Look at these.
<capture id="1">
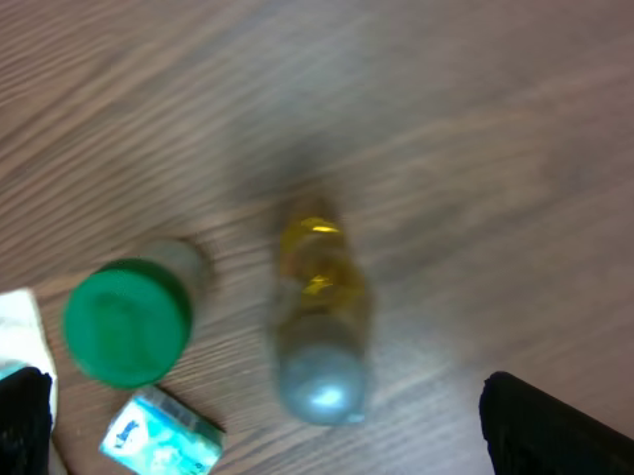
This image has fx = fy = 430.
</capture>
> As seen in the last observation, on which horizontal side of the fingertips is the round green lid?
left
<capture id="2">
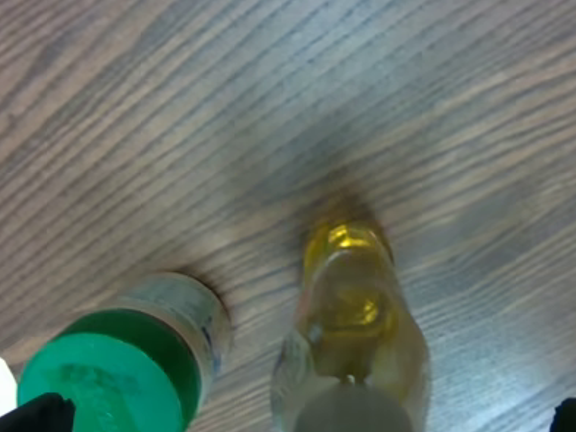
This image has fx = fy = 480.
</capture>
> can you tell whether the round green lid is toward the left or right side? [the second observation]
left
